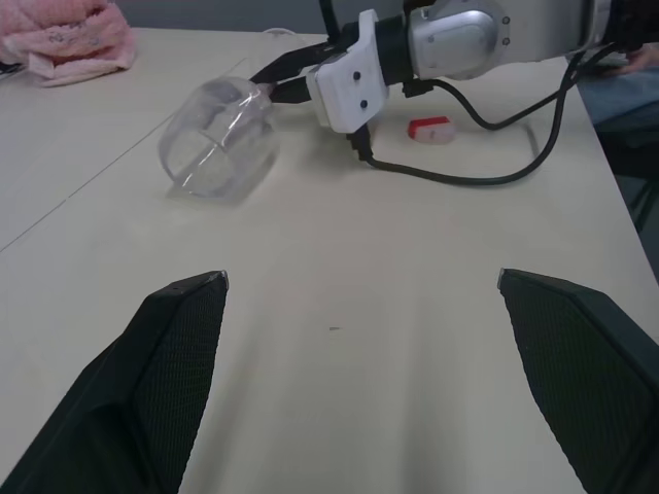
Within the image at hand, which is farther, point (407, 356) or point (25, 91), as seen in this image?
point (25, 91)

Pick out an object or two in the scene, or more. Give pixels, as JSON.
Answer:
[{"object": "glass", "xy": [217, 139]}]

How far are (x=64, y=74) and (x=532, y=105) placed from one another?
511 millimetres

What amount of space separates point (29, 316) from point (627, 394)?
259mm

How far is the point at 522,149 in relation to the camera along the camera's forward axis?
1.061 feet

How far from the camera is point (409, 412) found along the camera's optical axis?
0.568ft

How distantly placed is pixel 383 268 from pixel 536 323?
0.150 m

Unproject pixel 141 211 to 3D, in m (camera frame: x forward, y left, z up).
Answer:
(0.286, 0.134, 0.028)

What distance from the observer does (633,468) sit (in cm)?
6.0

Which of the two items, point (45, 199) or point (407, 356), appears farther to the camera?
point (45, 199)

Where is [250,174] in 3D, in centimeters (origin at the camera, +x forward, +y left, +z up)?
(28.7, 5.6, 5.4)

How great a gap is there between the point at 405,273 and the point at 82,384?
0.190 m

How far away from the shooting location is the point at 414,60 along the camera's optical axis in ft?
0.931

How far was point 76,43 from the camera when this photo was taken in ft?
1.488

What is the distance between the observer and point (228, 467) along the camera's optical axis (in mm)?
157

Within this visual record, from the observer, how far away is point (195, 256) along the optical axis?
250mm

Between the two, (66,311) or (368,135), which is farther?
(368,135)

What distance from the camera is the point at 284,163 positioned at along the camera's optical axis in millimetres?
325
